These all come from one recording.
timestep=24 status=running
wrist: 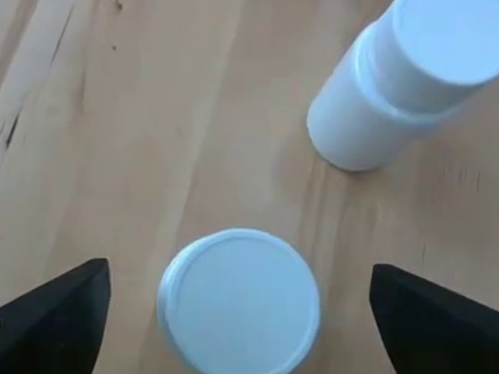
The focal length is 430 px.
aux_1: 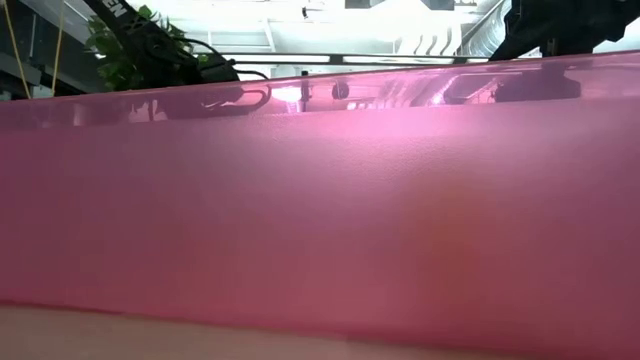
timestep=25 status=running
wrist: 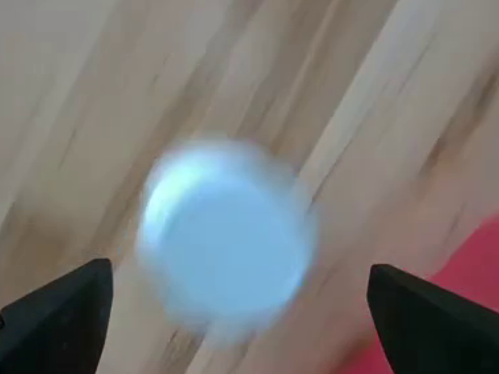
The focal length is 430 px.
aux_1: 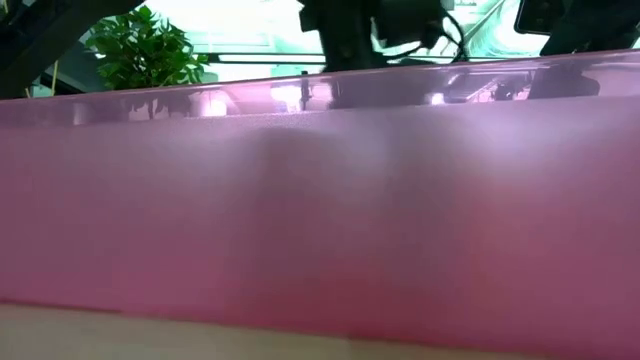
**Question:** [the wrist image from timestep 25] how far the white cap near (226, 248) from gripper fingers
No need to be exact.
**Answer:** 0.02 metres

